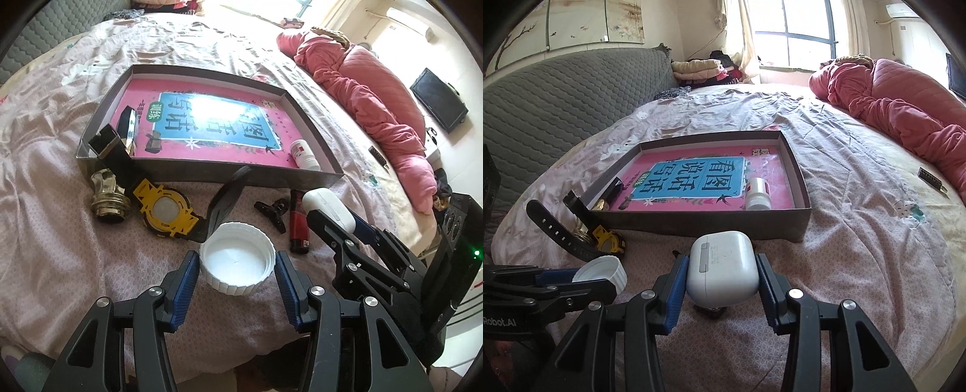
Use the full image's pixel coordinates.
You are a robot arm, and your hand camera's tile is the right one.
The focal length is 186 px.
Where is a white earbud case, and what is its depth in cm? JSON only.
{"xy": [722, 267], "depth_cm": 10.2}
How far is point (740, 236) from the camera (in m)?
0.124
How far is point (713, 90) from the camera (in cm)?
123.5
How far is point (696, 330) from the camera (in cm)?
11.9
